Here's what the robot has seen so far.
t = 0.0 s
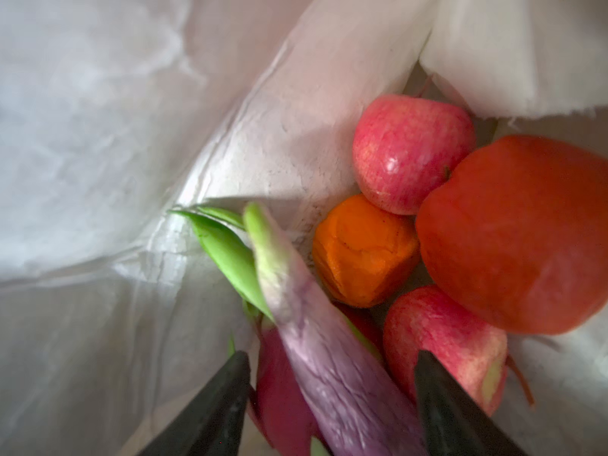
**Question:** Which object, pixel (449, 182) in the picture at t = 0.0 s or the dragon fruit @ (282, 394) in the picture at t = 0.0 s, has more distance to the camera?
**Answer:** dragon fruit @ (282, 394) in the picture at t = 0.0 s

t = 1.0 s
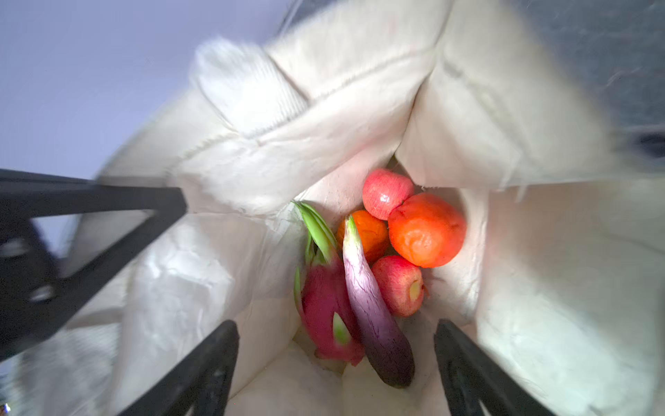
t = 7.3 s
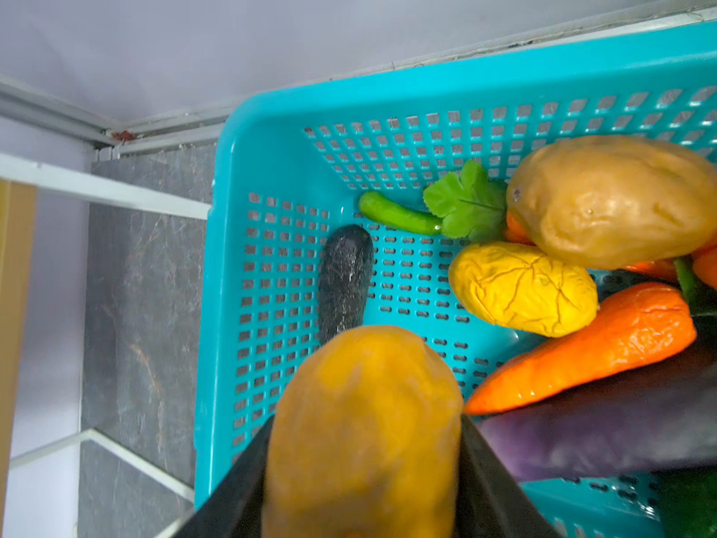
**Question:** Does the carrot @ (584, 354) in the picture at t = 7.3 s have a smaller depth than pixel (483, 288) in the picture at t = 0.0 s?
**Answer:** No

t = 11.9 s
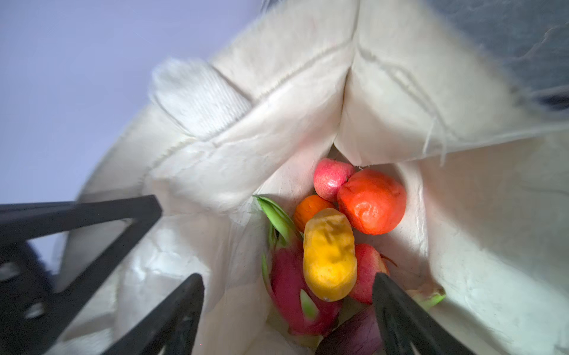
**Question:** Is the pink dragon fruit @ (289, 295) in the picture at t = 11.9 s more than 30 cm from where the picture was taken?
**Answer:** No

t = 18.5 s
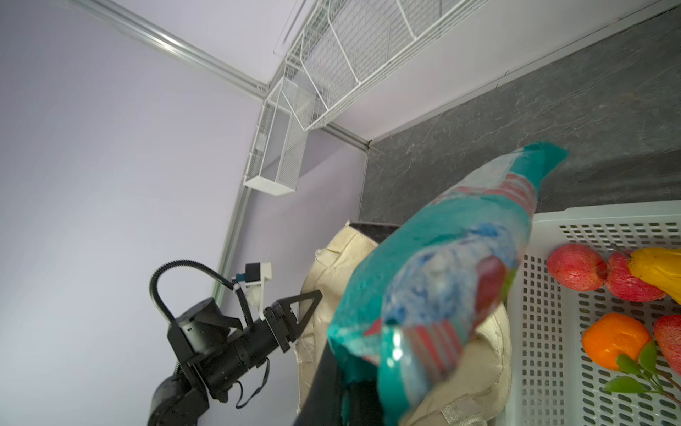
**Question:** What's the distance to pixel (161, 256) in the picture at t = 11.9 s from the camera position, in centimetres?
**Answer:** 14.5

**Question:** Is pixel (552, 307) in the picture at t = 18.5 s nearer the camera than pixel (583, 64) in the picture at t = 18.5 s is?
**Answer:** Yes

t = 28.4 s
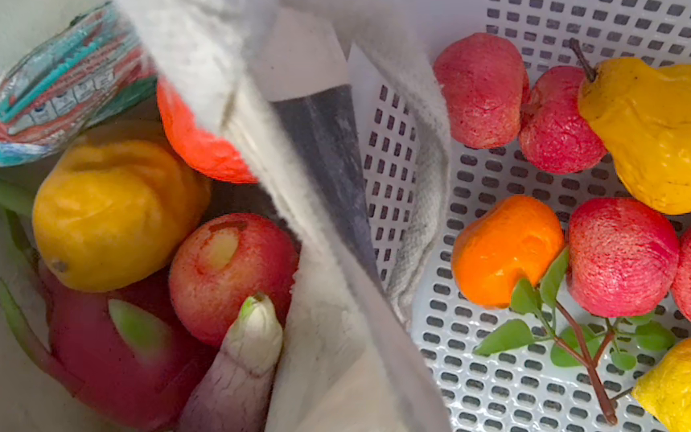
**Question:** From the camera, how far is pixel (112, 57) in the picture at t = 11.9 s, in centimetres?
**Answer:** 33.8

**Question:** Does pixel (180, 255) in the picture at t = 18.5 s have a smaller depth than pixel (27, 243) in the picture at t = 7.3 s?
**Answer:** No

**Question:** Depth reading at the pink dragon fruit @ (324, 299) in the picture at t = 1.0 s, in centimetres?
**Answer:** 25.5

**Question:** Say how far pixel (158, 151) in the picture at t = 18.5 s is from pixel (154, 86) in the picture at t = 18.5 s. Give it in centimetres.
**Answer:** 15.7

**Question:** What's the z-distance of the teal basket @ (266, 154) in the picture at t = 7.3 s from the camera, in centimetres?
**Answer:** 19.1

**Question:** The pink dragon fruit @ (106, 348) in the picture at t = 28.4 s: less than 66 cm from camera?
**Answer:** Yes

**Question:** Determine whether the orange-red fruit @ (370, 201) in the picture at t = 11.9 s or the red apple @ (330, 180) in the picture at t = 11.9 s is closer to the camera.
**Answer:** orange-red fruit

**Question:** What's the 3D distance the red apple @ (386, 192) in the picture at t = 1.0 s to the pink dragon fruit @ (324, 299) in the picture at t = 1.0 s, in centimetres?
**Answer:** 13.0

